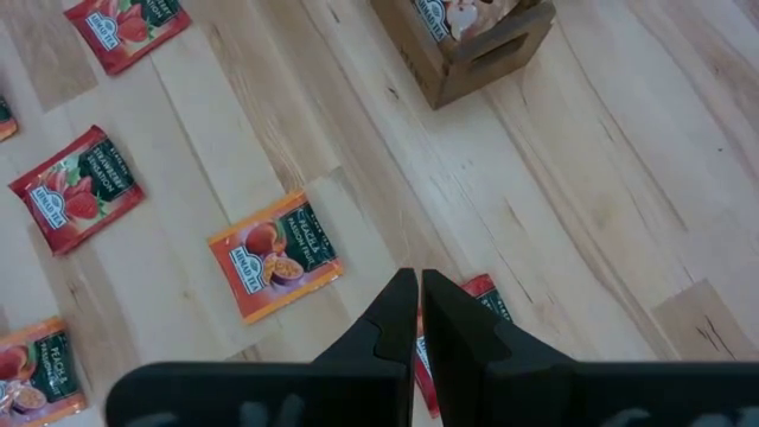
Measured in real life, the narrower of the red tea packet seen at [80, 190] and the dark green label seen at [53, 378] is the dark green label.
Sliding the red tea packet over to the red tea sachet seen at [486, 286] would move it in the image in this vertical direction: down.
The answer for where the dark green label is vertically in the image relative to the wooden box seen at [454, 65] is down.
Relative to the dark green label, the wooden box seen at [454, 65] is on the right in the image.
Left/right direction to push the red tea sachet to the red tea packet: left.
